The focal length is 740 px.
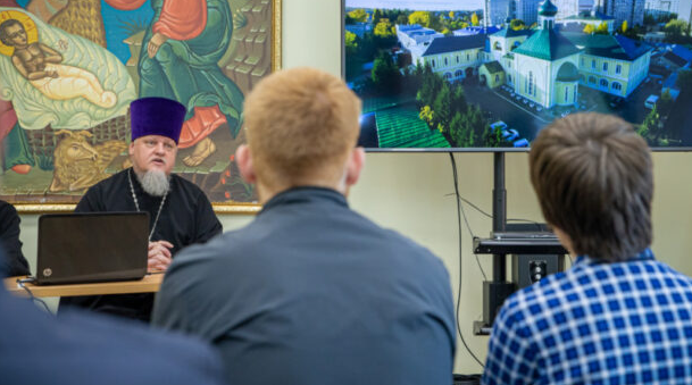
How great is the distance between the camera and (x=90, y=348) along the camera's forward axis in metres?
0.58

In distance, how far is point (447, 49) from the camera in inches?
137

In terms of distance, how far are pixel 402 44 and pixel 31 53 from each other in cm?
204

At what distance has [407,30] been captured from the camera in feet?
11.5

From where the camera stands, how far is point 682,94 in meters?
3.41

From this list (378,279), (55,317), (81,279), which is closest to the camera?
(55,317)

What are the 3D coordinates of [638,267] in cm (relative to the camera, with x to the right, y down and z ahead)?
(52, 13, 131)

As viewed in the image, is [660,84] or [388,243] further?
[660,84]

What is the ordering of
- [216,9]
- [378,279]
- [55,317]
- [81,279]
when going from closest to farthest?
[55,317] < [378,279] < [81,279] < [216,9]

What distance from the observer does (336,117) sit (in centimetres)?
137

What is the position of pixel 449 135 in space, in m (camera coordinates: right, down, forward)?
(0.49, -0.27, 3.50)

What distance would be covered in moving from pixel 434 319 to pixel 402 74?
2.40 metres

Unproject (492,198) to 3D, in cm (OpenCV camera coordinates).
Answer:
(77, 3, 385)

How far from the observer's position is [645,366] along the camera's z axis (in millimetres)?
1235

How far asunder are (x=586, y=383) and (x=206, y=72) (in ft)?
10.4

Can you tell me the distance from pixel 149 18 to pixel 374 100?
138 centimetres

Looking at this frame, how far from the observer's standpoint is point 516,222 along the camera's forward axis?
4.04 meters

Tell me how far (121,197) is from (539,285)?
111 inches

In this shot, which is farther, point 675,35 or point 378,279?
point 675,35

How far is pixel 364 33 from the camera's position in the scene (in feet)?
11.5

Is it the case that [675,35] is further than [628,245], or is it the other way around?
[675,35]

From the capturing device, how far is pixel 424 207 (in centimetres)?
411

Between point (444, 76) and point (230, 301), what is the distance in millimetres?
2541
